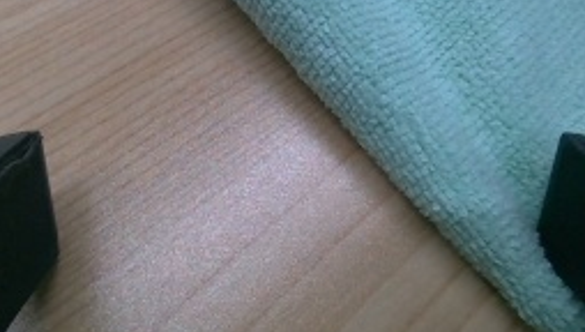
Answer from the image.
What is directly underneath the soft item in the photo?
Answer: A wood-grain surface
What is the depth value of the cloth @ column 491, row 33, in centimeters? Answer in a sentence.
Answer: From the lens, the cloth @ column 491, row 33 is about 10.6 cm away.
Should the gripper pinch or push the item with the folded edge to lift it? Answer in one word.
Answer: Pinch
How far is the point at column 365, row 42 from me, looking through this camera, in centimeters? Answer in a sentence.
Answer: Along the camera's viewing axis, the point at column 365, row 42 is 9.6 cm out.
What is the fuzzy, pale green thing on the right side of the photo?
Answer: It is a soft cloth that looks like a towel.
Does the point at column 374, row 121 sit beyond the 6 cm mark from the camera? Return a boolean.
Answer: true
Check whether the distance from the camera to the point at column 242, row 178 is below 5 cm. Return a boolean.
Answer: false
